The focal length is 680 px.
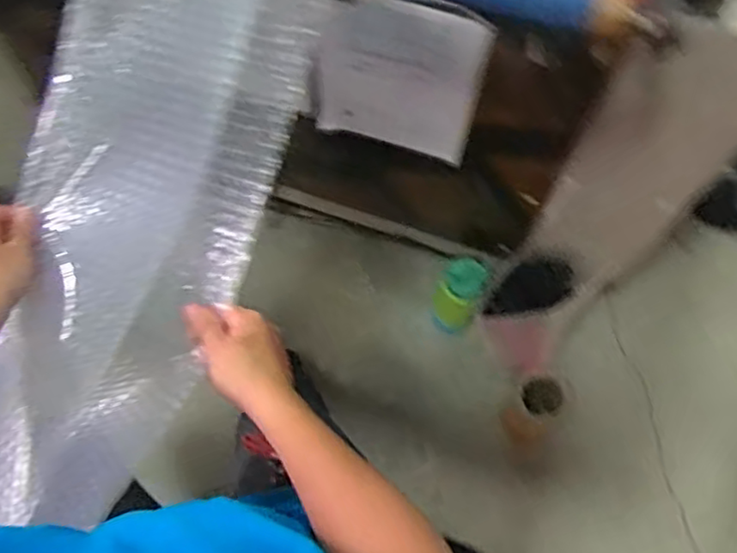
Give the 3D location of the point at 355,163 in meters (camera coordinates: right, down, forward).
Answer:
(-0.023, -0.197, 1.180)

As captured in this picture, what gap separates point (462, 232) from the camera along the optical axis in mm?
1166

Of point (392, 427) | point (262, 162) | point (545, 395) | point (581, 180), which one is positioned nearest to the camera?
point (262, 162)

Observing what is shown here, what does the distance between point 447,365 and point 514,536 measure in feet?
1.083

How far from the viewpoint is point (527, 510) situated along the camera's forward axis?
1.239m

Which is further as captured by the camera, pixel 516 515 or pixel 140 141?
pixel 516 515

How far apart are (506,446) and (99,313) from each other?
906 mm

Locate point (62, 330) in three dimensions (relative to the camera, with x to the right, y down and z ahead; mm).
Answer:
(-254, 44, 561)

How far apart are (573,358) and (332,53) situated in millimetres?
736

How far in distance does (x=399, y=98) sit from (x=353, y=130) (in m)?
0.126

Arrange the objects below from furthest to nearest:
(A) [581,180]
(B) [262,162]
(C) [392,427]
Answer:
1. (C) [392,427]
2. (A) [581,180]
3. (B) [262,162]

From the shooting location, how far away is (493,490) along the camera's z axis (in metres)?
1.259

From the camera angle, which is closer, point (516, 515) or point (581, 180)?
point (581, 180)

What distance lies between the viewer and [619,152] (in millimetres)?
891

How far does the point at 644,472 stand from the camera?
3.940ft

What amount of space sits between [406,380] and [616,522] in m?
0.449

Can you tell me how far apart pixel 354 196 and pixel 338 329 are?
0.272 m

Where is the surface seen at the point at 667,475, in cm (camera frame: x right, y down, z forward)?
(54.6, 36.3, 123.5)

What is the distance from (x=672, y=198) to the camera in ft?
3.027

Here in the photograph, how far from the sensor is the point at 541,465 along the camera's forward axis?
4.099 feet

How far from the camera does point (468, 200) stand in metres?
1.120

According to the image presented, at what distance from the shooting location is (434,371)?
51.91 inches

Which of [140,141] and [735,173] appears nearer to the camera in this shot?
[140,141]
